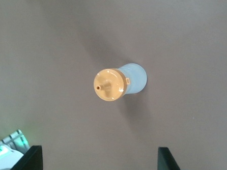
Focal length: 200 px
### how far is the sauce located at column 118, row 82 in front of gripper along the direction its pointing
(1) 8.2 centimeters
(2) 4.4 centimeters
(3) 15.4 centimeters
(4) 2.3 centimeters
3

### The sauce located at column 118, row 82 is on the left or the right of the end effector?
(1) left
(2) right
2

